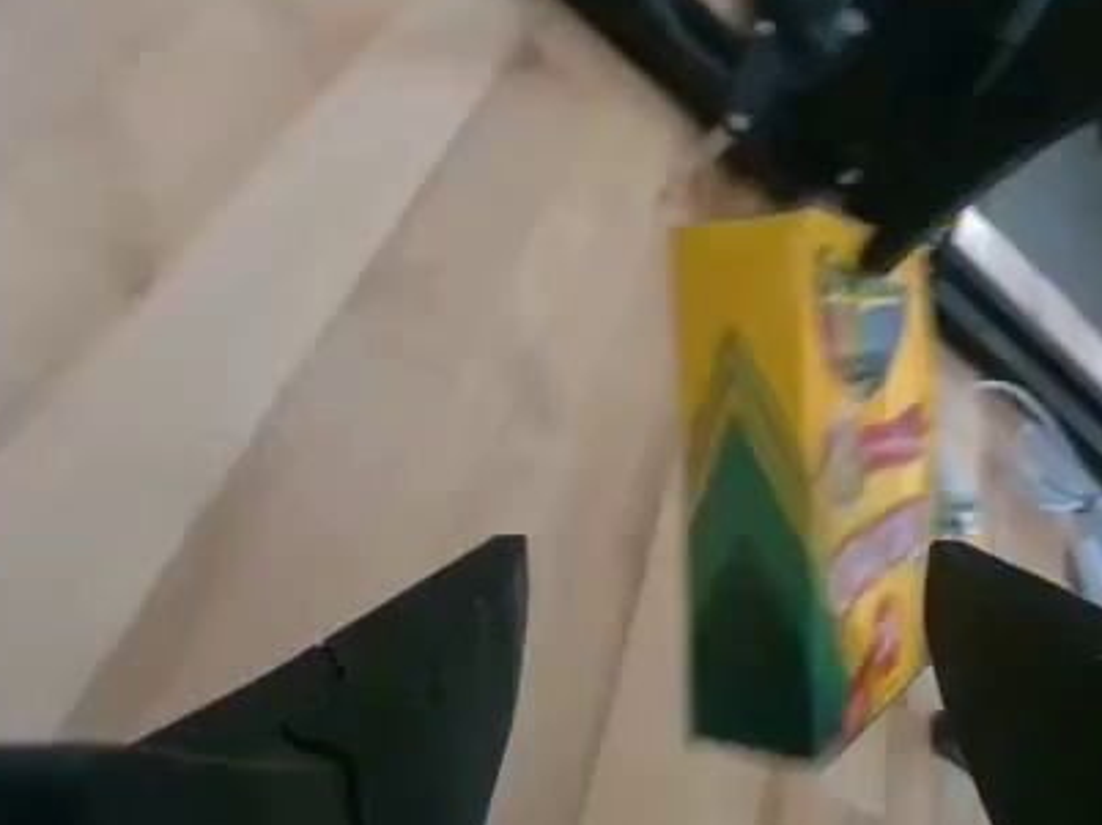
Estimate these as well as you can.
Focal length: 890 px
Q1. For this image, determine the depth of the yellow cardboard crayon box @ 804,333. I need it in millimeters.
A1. 152 millimeters

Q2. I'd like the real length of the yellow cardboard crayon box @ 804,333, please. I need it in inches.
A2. 3.7 inches

